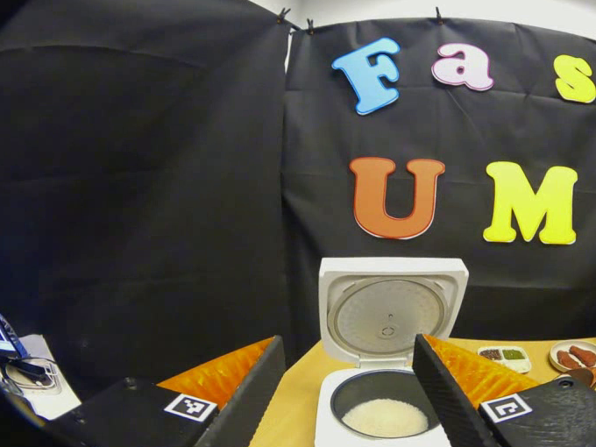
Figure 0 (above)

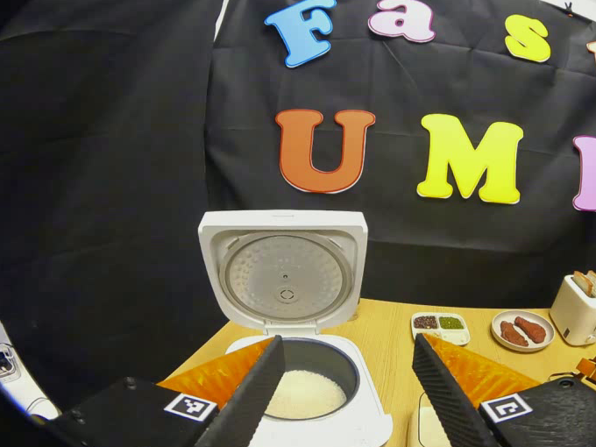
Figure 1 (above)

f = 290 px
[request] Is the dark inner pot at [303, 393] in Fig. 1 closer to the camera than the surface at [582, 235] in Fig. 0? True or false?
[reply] true
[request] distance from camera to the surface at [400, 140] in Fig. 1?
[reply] approx. 73.5 centimetres
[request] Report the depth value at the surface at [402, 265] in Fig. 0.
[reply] approx. 37.2 centimetres
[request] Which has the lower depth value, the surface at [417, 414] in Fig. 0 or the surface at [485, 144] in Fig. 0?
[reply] the surface at [417, 414] in Fig. 0
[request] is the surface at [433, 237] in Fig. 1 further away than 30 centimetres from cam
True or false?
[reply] true
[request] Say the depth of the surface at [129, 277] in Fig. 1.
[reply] approx. 69.0 centimetres
